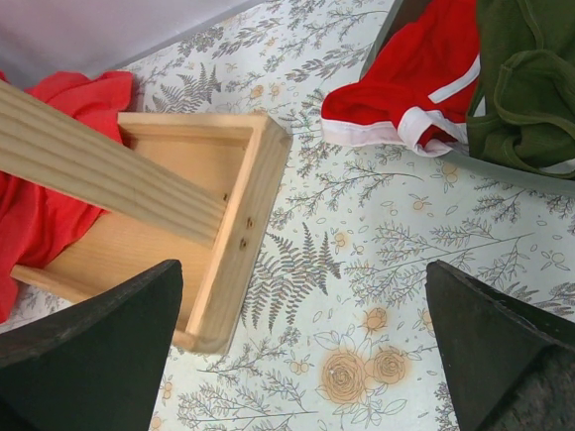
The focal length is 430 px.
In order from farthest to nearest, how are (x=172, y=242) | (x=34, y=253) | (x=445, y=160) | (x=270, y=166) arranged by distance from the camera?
(x=34, y=253)
(x=172, y=242)
(x=270, y=166)
(x=445, y=160)

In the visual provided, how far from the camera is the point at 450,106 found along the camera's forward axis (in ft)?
1.098

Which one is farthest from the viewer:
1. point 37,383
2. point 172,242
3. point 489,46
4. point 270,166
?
point 172,242

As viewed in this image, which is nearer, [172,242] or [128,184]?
[128,184]

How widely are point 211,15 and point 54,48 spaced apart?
0.260m

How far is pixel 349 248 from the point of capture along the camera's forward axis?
0.397 m

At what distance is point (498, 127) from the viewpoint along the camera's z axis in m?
0.310

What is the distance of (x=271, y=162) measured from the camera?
43.7 cm

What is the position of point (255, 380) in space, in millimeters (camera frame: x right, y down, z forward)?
(-30, 155, 402)

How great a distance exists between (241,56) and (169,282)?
47.4 cm

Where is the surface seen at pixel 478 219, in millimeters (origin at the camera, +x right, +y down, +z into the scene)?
(158, 3, 348)

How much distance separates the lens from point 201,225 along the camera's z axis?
0.412m

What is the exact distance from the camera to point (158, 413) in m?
0.445

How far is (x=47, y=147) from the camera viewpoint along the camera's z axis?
0.269 m

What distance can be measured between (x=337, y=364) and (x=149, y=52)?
0.543 metres

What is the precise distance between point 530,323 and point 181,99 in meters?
0.563

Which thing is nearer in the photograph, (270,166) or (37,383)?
(37,383)

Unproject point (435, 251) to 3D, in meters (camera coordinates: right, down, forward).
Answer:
(0.125, 0.030, 0.357)

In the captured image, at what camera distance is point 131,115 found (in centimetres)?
54.0

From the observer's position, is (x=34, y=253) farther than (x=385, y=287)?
Yes

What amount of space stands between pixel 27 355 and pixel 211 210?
352 millimetres

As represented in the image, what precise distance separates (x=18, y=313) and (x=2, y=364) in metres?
0.659

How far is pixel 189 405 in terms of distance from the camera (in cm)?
43.0
